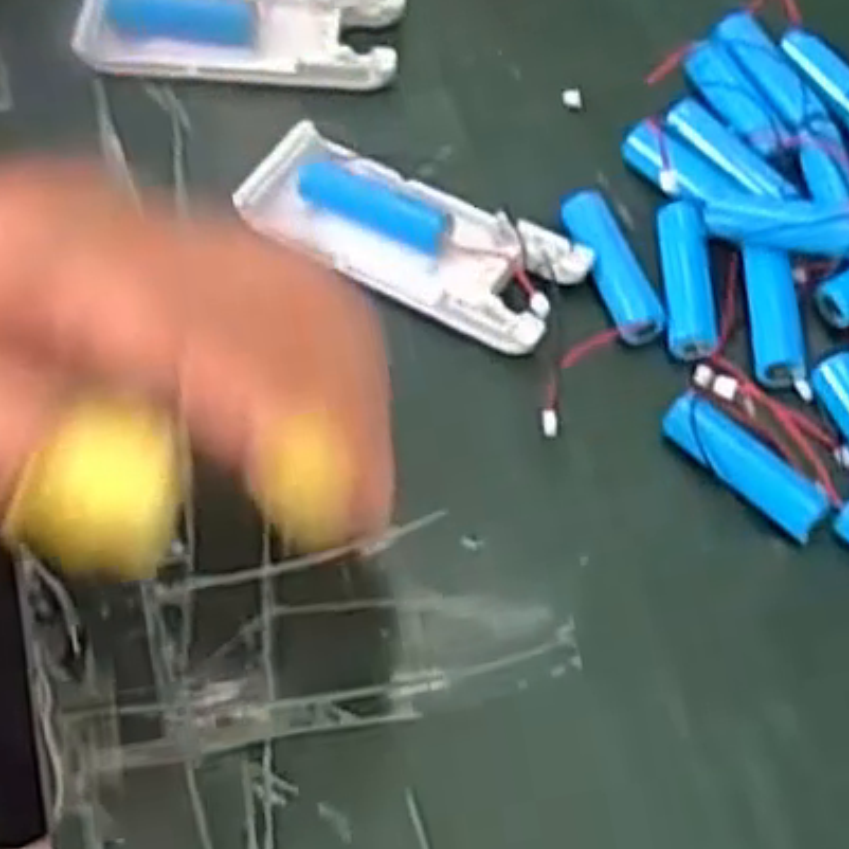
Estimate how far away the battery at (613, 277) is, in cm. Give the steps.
Endpoints: (575, 192), (651, 341)
Physical size ≈ 5.0 cm
Apparent size = sqrt((651 - 575)^2 + (341 - 192)^2) = 167 px
Focal length ≈ 1320 px
Distance = focal length * physical size / apparent size = 1320 * 5.0 / 167 = 39.5 cm
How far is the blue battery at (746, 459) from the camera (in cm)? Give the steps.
Endpoints: (669, 407), (820, 525)
Physical size ≈ 5.3 cm
Apparent size = sqrt((820 - 669)^2 + (525 - 407)^2) = 192 px
Distance = focal length * physical size / apparent size = 1320 * 5.3 / 192 = 36.4 cm
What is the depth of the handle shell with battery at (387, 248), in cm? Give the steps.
Endpoints: (240, 183), (549, 329)
Physical size ≈ 10.3 cm
Apparent size = sqrt((549 - 240)^2 + (329 - 183)^2) = 342 px
Distance = focal length * physical size / apparent size = 1320 * 10.3 / 342 = 39.8 cm
